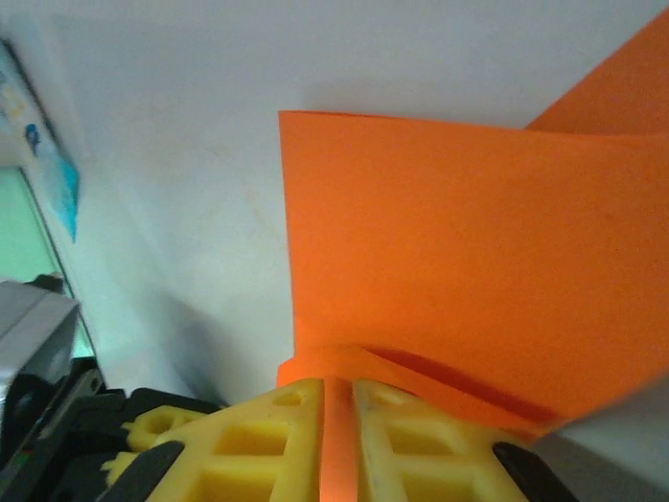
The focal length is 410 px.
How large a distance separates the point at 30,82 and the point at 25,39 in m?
0.031

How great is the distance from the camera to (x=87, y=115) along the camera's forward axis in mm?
214

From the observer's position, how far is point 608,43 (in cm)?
5.4

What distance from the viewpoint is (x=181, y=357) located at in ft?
0.706

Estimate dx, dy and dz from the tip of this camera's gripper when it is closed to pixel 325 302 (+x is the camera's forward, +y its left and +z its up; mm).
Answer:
(6, 3, 21)

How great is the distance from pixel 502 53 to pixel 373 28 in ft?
0.087

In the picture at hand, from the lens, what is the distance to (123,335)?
0.293 meters

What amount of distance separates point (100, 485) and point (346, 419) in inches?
4.18

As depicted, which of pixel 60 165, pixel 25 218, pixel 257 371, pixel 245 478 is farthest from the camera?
pixel 25 218

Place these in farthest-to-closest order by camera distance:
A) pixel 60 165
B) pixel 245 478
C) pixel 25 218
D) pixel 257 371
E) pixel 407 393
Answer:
pixel 25 218 > pixel 60 165 > pixel 257 371 > pixel 407 393 > pixel 245 478

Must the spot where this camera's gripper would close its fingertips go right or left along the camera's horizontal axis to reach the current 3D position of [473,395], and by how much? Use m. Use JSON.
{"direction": "right", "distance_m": 0.026}

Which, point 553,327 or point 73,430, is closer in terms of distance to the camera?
point 553,327

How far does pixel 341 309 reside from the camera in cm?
9.7

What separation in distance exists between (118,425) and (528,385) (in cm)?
15.5

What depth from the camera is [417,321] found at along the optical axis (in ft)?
0.273

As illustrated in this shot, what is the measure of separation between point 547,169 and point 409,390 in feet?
0.162

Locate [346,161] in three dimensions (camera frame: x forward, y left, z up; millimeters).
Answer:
(85, -3, 18)

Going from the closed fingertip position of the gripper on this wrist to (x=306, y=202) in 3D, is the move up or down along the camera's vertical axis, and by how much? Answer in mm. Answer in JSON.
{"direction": "up", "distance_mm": 45}

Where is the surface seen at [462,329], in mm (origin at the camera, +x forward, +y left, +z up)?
(77, -24, -15)

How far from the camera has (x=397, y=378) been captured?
3.40 inches

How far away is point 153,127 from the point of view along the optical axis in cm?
16.0

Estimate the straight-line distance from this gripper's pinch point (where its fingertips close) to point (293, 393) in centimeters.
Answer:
1.6

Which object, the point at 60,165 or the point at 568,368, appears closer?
the point at 568,368

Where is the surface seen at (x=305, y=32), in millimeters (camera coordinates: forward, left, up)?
(91, 6, 48)

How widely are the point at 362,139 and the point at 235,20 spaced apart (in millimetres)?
55

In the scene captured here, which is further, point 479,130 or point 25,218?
point 25,218

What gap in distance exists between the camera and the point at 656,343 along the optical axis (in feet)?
0.188
